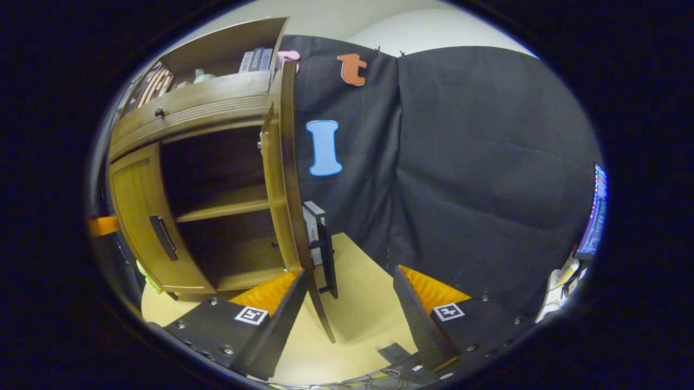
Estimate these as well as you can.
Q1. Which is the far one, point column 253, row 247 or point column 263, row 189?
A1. point column 253, row 247

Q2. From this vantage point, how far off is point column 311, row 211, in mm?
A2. approximately 574mm

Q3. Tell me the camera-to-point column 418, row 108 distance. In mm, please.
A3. approximately 737mm

